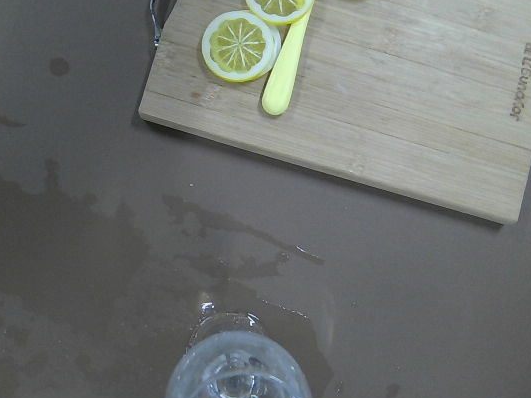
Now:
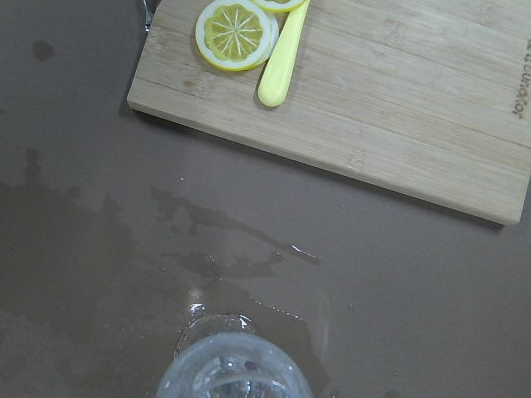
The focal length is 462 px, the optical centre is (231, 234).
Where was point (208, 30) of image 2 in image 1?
[214, 44]
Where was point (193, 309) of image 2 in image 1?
[203, 308]
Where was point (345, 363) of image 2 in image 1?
[349, 358]
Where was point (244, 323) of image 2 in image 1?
[252, 321]
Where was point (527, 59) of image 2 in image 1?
[524, 62]
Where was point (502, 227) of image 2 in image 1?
[501, 226]
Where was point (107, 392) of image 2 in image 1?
[124, 386]
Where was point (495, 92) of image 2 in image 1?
[493, 95]
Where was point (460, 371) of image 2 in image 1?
[460, 365]
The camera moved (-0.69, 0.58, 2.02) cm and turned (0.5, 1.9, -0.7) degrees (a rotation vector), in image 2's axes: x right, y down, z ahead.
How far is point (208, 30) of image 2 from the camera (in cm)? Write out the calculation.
In image 1: (214, 44)
Lens distortion: small
Corrected for the turn = (214, 44) rotated by (-0.5, -1.9, 0.7) degrees = (201, 48)
Shift in y = 48 - 30 = 18 px
Pixels from centre = 48 - 234 = -186 px
Depth = (focal length * move down - pixels from centre * move ahead) / shift = (462 * 0.58 - (-186) * 2.02) / 18 = (267.96 - (-375.72)) / 18 = 643.68 / 18 = 35.8 cm
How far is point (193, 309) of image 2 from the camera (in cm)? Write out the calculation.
In image 1: (203, 308)
Lens distortion: small
Corrected for the turn = (203, 308) rotated by (-0.5, -1.9, 0.7) degrees = (187, 312)
Shift in x = 187 - 193 = -6 px, too small to triangulate
Depth: about 36.5 cm
